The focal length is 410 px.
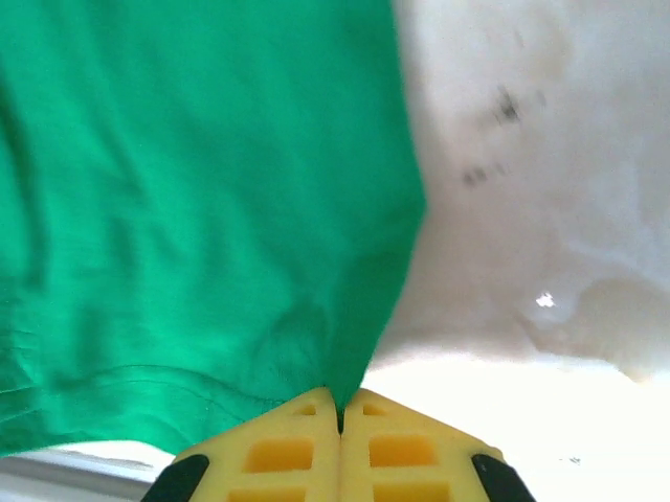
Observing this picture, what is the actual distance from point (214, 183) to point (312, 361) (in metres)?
0.061

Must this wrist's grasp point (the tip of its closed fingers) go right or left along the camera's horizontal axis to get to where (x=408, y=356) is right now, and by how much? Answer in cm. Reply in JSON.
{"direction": "right", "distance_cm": 2.1}

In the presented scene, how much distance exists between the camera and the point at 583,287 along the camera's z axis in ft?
0.337

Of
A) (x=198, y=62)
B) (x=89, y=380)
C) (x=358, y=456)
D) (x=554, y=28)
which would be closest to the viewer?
(x=358, y=456)

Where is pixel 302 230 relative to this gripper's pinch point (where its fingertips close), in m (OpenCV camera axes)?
(-0.010, -0.042, 0.023)

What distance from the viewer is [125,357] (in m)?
0.149

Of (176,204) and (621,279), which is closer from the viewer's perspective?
(621,279)

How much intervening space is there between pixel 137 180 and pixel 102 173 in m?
0.014

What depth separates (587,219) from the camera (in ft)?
0.322

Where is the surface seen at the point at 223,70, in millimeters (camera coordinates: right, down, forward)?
(-30, -49, 109)

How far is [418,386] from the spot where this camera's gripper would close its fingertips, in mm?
39

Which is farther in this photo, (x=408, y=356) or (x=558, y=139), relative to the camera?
(x=408, y=356)

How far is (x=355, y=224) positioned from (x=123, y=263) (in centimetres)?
8.1

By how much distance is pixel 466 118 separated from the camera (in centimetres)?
9.9

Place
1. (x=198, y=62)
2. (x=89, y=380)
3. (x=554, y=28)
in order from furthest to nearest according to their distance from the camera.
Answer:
(x=89, y=380)
(x=198, y=62)
(x=554, y=28)

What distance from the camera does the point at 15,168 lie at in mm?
136

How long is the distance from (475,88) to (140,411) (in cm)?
15.8

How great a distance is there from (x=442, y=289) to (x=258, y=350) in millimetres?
62

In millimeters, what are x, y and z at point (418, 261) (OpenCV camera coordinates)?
(23, 2, 112)

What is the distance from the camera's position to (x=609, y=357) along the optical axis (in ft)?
0.348

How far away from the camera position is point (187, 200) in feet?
0.400

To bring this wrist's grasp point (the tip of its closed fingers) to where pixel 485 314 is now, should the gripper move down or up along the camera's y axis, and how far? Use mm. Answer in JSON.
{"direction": "up", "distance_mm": 19}

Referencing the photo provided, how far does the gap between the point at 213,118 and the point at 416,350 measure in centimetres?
8.7

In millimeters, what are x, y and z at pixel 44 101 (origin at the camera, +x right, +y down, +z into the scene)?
(-90, -47, 126)

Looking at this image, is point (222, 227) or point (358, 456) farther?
point (222, 227)

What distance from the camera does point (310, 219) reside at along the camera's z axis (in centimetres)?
11.5

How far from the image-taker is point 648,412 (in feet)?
0.353
